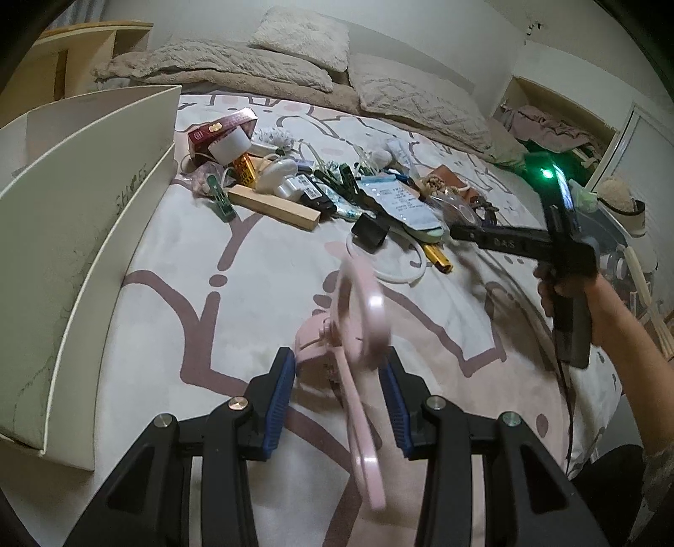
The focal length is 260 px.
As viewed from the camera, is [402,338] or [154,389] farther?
[402,338]

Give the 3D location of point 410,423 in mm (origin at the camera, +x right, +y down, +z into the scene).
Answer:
(23, 41, 69)

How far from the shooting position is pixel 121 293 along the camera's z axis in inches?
5.31

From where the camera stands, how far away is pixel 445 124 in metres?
0.81

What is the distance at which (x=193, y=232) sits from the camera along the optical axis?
0.20 meters

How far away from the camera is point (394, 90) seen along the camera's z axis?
28.05 inches

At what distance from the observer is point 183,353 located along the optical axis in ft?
0.42

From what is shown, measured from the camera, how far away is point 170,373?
0.388 feet

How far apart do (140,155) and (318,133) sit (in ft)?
1.27

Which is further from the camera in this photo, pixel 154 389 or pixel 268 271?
pixel 268 271

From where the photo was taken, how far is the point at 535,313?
267 mm

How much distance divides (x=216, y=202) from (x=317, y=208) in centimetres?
10.4

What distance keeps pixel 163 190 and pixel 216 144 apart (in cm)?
7.4

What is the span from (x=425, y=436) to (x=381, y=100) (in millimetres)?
958

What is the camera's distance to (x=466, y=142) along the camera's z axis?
33.56 inches

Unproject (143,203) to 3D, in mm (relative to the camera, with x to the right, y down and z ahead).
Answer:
(-155, -69, 160)

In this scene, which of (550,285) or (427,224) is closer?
(550,285)
